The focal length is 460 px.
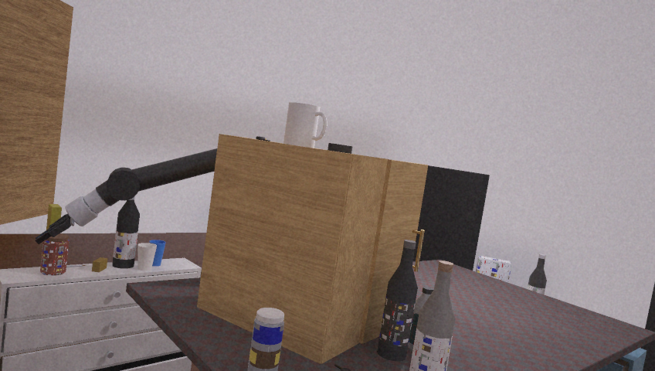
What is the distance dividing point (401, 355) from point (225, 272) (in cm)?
51.3

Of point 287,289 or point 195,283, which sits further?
point 195,283

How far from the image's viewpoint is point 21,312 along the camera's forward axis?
167.2cm

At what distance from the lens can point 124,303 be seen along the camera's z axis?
75.91 inches

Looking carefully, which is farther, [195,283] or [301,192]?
[195,283]

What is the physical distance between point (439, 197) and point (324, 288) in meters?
1.923

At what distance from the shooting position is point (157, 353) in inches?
81.44

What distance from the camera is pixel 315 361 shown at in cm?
109.8

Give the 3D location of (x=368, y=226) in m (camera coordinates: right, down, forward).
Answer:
(0.105, 0.105, 1.175)

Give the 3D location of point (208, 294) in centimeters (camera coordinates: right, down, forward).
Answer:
(-33.6, 30.7, 130.2)

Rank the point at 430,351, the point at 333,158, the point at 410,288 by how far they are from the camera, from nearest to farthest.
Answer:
the point at 430,351 → the point at 333,158 → the point at 410,288

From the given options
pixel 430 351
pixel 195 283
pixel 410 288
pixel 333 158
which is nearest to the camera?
pixel 430 351

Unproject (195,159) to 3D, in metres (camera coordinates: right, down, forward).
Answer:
(-0.419, -0.082, 1.465)

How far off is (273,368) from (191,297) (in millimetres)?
517

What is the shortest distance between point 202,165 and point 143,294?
42.4 cm

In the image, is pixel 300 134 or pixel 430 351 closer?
pixel 430 351

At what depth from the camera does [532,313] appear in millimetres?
1755

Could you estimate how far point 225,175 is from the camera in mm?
1270

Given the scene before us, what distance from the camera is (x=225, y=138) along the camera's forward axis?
1274mm

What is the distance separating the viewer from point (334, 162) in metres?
1.077

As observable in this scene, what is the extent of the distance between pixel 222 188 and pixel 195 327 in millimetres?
371

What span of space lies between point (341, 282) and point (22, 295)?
1273 millimetres

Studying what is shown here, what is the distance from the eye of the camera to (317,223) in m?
1.101
